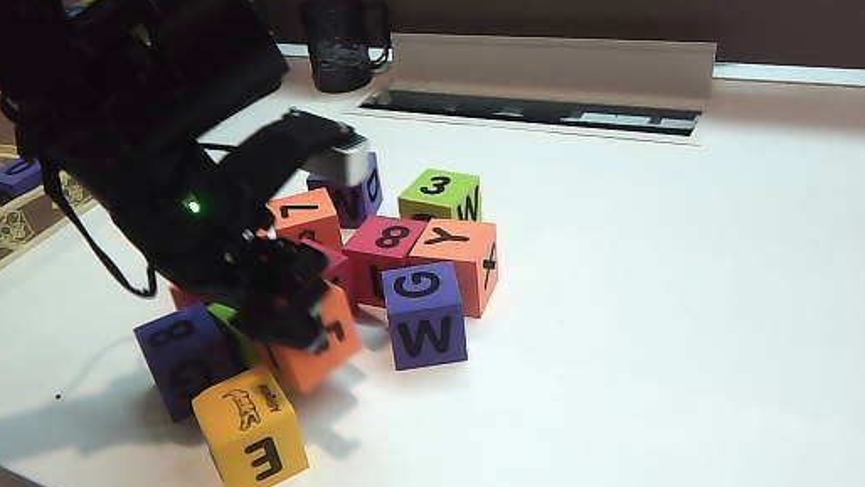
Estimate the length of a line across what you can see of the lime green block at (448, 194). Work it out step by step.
Actual size ≈ 6.4 cm
Opposite edges: (401, 193), (480, 195)
Size in pixels = √((480 − 401)² + (195 − 193)²) = 79 px
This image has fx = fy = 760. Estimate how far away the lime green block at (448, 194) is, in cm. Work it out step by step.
Depth = focal length × actual size / size in pixels = 760 × 6.4 / 79 = 61.6 cm
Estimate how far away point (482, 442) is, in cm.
46.3
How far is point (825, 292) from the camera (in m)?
0.526
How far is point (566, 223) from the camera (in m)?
0.641
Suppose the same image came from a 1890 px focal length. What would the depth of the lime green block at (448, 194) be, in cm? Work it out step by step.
Depth = focal length × actual size / size in pixels = 1890 × 6.4 / 79 = 153.1 cm
